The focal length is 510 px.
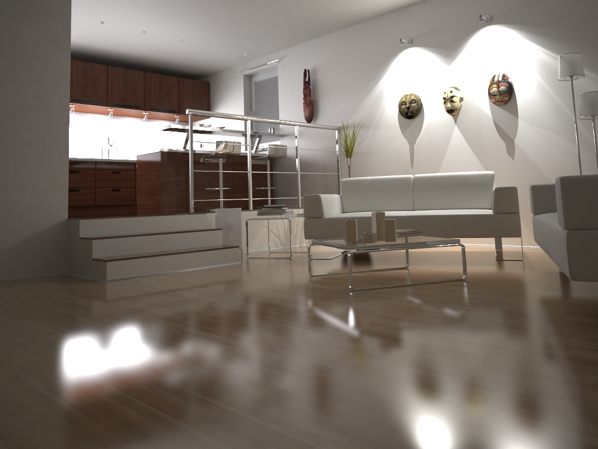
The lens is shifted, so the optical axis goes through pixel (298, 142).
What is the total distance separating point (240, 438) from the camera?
113 cm

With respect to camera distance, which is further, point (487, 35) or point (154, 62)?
point (154, 62)

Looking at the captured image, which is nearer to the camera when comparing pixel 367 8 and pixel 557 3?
pixel 557 3

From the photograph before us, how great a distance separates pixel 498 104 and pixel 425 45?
45.9 inches

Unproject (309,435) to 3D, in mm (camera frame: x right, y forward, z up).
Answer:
(23, 1134, -650)

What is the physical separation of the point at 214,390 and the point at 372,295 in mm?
1481

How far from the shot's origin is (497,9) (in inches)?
210

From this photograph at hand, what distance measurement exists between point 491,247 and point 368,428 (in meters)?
4.31

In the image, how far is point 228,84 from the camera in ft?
28.4

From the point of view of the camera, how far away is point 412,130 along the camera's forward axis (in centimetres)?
601

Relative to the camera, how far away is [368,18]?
650 cm

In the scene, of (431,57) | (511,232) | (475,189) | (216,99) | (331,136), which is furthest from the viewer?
(216,99)

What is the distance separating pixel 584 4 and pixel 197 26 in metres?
4.36

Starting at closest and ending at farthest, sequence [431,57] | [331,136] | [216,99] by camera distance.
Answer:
[431,57] → [331,136] → [216,99]

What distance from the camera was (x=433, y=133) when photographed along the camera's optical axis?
580cm

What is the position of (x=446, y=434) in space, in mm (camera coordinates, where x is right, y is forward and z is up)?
(323, 1119, -637)

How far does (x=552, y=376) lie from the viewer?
144 cm

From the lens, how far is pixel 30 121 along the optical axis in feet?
13.5

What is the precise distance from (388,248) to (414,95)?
3.28 meters

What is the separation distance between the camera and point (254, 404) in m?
1.32

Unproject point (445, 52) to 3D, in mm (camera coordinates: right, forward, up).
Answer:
(1649, 5743, 1006)

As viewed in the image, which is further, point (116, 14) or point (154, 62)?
point (154, 62)

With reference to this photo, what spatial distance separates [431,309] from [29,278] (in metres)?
3.17
